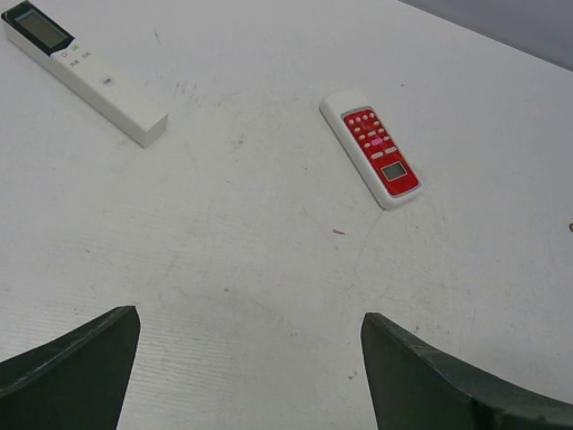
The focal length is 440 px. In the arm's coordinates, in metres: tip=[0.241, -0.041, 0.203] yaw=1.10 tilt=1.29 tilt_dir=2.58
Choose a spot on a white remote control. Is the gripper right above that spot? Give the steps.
White remote control: at (112, 93)
Spot straight below the gripper: (174, 387)
Offset right in the picture ~ -0.075 m
Offset up in the picture ~ 0.227 m
Picture right, in the arm's axes = (cos(yaw), sin(yaw)) = (cos(1.10), sin(1.10)) = (0.454, 0.891)
Picture up, in the arm's axes = (-sin(yaw), cos(yaw)) = (-0.891, 0.454)
Move = offset right * picture right + offset up * picture up = -0.075 * (0.454, 0.891) + 0.227 * (-0.891, 0.454) = (-0.236, 0.036) m
New position = tip + move = (0.241, -0.041) + (-0.236, 0.036) = (0.005, -0.005) m
Length of the move = sqrt((-0.236)**2 + 0.036**2) = 0.239 m
Lined up (within 0.02 m)? 0.239 >= 0.02, so no
